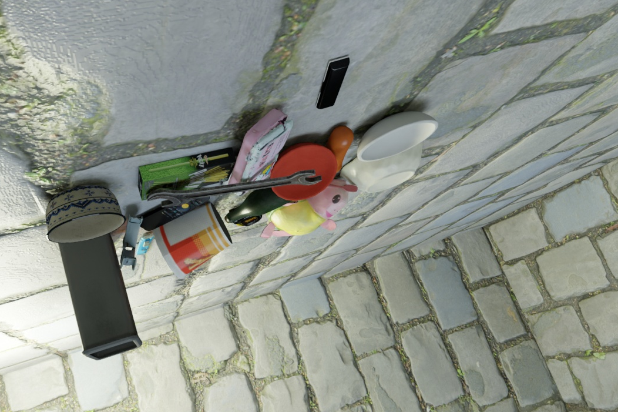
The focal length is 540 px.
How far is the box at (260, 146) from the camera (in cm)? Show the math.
Edges: (276, 108), (240, 182)
True size ≈ 12.7 cm
Size in pixels = √((276 − 240)² + (182 − 108)²) = 82 px
Distance from the camera = focal length × true size / size in pixels = 540 × 12.7 / 82 = 83.6 cm
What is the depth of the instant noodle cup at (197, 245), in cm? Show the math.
Edges: (163, 256), (223, 222)
True size ≈ 13.9 cm
Size in pixels = √((223 − 163)² + (256 − 222)²) = 69 px
Distance from the camera = focal length × true size / size in pixels = 540 × 13.9 / 69 = 108.8 cm
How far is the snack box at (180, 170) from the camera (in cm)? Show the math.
Edges: (137, 183), (234, 162)
True size ≈ 15.7 cm
Size in pixels = √((234 − 137)² + (183 − 162)²) = 99 px
Distance from the camera = focal length × true size / size in pixels = 540 × 15.7 / 99 = 85.6 cm
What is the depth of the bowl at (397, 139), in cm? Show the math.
Edges: (356, 155), (437, 121)
True size ≈ 15.6 cm
Size in pixels = √((437 − 356)² + (155 − 121)²) = 88 px
Distance from the camera = focal length × true size / size in pixels = 540 × 15.6 / 88 = 95.7 cm
